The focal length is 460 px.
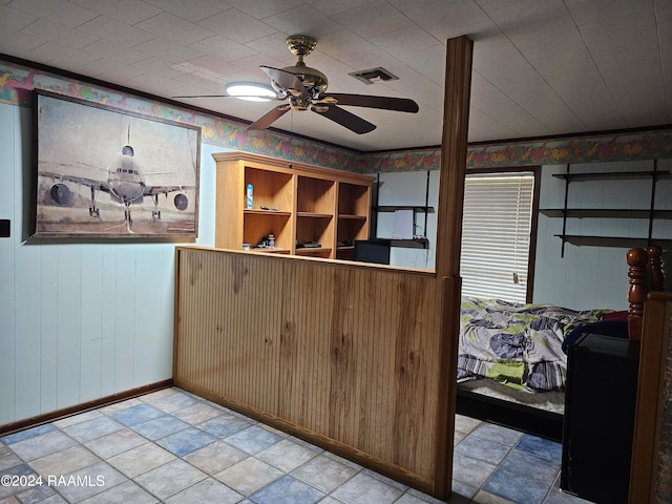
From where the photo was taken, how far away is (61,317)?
3.12 m

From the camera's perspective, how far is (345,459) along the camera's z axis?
2727 mm

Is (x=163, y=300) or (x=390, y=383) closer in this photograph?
(x=390, y=383)

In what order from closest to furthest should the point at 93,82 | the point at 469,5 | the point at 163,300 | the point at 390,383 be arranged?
1. the point at 469,5
2. the point at 390,383
3. the point at 93,82
4. the point at 163,300

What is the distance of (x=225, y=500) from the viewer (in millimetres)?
2295

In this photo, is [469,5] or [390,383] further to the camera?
[390,383]

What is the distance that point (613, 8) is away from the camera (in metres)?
1.93

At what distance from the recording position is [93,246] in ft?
10.7

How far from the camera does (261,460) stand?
270cm

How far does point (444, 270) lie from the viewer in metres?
2.30

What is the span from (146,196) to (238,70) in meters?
1.25

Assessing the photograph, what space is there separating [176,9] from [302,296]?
1681 mm

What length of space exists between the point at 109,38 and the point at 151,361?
239cm

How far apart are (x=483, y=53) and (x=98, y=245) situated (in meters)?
2.78

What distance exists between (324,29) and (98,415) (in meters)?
2.91

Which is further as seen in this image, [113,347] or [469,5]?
[113,347]

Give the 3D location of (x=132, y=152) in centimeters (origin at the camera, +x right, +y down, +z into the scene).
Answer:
(-148, -72, 337)

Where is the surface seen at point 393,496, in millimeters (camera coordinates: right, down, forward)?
(293, 1251, 2371)

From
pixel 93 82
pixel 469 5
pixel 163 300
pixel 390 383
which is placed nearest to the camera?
pixel 469 5

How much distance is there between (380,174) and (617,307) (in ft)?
9.63

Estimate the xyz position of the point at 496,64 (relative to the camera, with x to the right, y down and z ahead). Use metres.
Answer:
(0.90, -1.06, 2.61)

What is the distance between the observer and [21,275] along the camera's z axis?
2914 mm

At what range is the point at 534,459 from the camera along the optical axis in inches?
110
